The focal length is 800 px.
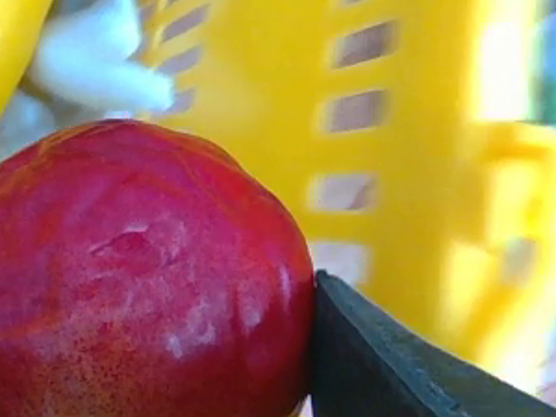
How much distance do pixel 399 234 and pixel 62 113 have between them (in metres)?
0.17

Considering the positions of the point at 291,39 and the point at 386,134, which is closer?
the point at 386,134

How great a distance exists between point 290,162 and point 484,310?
69mm

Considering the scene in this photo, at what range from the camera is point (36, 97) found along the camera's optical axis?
0.29 meters

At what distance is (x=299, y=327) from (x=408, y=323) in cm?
3.4

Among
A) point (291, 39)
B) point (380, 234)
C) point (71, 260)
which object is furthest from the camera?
point (291, 39)

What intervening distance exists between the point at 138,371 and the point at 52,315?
1.5 centimetres

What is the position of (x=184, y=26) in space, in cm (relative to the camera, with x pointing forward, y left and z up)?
(27.6, 3.3, 6.3)

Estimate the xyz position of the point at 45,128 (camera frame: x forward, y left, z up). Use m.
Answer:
(0.293, 0.088, 0.030)

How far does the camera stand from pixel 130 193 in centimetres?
12.2

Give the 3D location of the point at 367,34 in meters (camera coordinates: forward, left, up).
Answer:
(0.184, -0.019, 0.039)

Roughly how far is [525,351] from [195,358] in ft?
0.20

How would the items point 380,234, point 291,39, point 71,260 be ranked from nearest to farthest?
point 71,260 → point 380,234 → point 291,39

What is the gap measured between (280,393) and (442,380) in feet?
0.11

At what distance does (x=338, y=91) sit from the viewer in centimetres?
19.0

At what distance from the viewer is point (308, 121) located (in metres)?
0.20

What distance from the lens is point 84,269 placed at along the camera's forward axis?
114 millimetres

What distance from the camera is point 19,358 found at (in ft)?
0.37

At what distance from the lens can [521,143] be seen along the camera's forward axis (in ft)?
0.49

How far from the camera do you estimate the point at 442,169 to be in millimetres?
157

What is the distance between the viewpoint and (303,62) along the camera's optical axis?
20.6 cm

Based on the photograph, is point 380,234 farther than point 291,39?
No
